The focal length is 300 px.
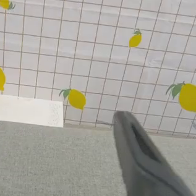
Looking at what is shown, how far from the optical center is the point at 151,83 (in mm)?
932

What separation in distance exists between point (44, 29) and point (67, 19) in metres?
0.067

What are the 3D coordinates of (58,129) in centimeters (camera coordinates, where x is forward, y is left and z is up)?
(40.7, 5.4, -4.2)

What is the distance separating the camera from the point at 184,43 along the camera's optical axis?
0.885 m

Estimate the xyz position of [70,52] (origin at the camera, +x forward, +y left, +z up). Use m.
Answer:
(0.855, 0.079, 0.130)

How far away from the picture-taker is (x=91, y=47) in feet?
2.809

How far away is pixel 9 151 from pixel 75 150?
7.7cm

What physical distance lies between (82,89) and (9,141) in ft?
1.873

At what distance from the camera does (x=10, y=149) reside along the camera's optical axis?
0.338 meters

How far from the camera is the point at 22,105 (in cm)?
86.5

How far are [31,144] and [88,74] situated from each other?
553 millimetres

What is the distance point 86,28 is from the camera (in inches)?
32.72

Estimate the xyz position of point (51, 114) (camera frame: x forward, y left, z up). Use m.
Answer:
(0.850, 0.131, -0.044)

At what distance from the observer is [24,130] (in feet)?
1.268

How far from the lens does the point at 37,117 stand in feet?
2.672

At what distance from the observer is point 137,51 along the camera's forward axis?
2.889 ft
